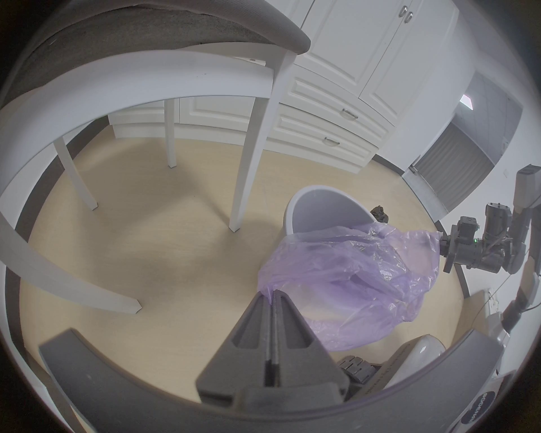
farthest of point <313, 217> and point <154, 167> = Point <154, 167>
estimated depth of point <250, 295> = 13.1 inches
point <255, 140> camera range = 8.2 inches
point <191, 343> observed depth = 9.0 inches
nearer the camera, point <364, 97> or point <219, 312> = Point <219, 312>
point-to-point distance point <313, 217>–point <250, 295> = 9.6 inches
